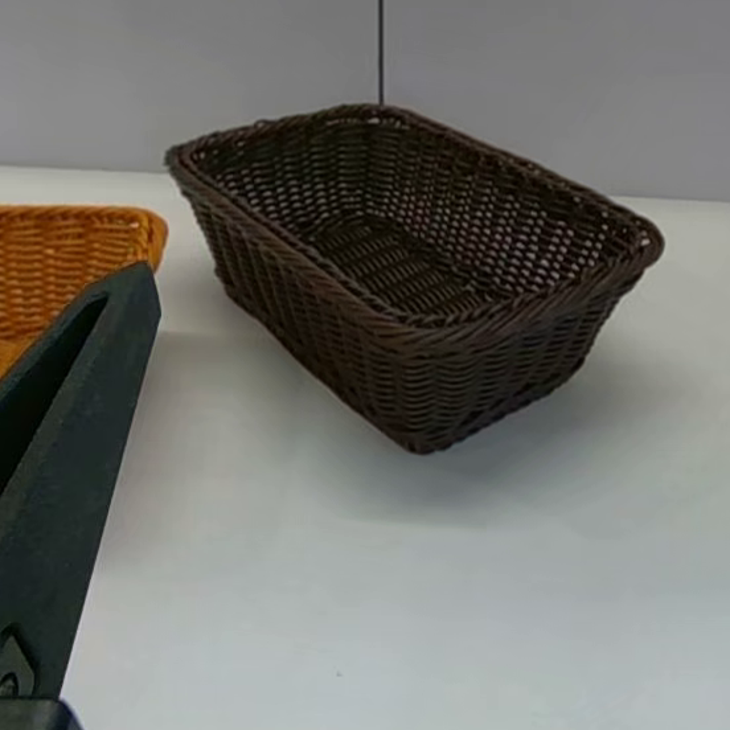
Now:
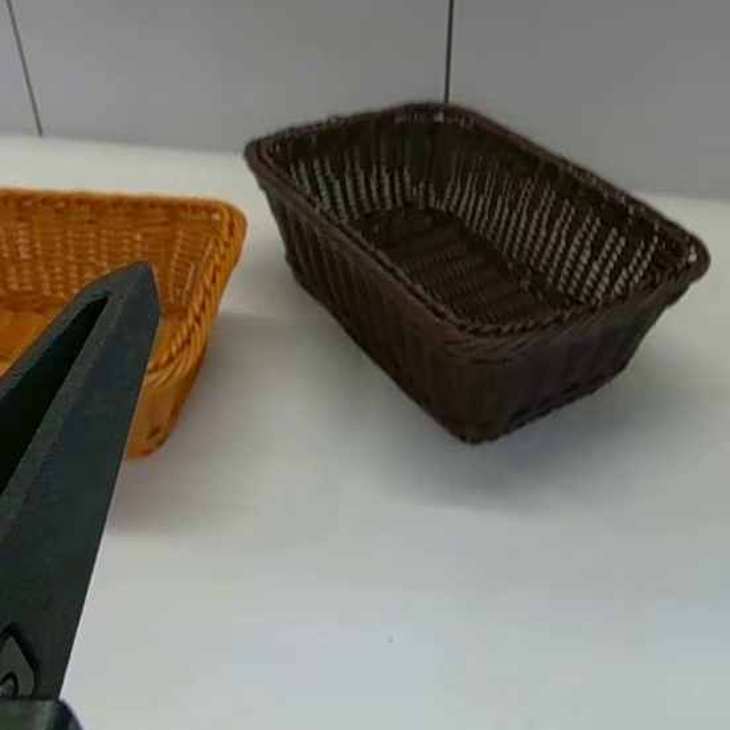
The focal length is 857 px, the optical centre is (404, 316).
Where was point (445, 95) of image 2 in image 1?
[379, 99]
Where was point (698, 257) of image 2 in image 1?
[651, 240]
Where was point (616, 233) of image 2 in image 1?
[564, 224]
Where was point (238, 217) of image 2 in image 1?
[158, 223]
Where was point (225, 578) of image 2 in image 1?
[151, 615]
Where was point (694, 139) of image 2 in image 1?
[636, 136]
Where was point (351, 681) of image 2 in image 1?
[297, 722]
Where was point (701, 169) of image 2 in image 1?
[645, 168]
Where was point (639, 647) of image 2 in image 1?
[617, 660]
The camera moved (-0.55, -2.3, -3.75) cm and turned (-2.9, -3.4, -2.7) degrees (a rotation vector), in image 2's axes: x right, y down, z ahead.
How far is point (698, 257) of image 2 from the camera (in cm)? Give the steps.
Same point in image 1: (651, 240)
Lens distortion: small
With the camera's turn undone = (651, 240) rotated by (2.9, 3.4, 2.7) degrees = (713, 207)
Shift in y = 207 − 257 = -50 px
Pixels from centre = 207 − 316 = -109 px
Depth = (focal length × move down − pixels from centre × move ahead) ÷ shift = (857 × (-2.3) − (-109) × (-3.75)) ÷ (-50) = (-1971.1 − 408.75) ÷ (-50) = -2379.85 ÷ (-50) = 47.6 cm
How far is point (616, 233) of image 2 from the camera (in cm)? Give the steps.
Same point in image 1: (564, 224)
Lens distortion: small
With the camera's turn undone = (564, 224) rotated by (2.9, 3.4, 2.7) degrees = (624, 187)
Shift in y = 187 − 233 = -46 px
Pixels from centre = 187 − 316 = -129 px
Depth = (focal length × move down − pixels from centre × move ahead) ÷ shift = (857 × (-2.3) − (-129) × (-3.75)) ÷ (-46) = (-1971.1 − 483.75) ÷ (-46) = -2454.85 ÷ (-46) = 53.4 cm
